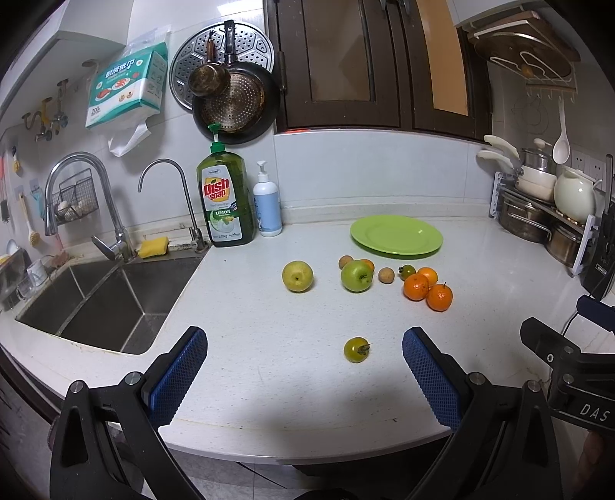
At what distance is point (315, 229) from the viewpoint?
61.1 cm

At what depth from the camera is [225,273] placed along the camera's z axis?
1.497 feet

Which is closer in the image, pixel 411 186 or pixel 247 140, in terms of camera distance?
pixel 247 140

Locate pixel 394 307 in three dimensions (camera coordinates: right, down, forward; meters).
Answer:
(0.134, 0.069, 0.335)

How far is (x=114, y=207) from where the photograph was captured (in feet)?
1.723

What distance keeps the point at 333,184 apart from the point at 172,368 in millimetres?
620

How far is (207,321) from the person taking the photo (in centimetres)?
33.7

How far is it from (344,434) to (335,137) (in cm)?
62.2

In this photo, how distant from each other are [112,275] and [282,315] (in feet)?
1.912

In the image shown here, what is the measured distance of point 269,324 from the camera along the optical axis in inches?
12.87

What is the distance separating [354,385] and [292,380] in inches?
2.74

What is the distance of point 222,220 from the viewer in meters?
0.526

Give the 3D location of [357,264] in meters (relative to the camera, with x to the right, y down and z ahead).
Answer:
(0.081, 0.003, 0.361)

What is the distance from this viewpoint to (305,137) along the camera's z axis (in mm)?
557

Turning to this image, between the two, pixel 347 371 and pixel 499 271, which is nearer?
pixel 347 371

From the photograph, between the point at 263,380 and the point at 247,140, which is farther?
the point at 247,140

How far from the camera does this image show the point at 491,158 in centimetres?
51.6

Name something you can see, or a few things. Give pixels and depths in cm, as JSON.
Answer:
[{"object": "brownish longan", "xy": [385, 275], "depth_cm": 38.0}, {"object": "green plate", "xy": [396, 235], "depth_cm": 54.0}, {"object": "white table", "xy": [269, 377], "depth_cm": 24.9}, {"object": "green apple", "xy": [356, 275], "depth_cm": 35.4}, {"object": "small yellow-green tomato", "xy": [356, 349], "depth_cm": 24.7}, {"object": "sink", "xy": [104, 304], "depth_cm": 48.7}]
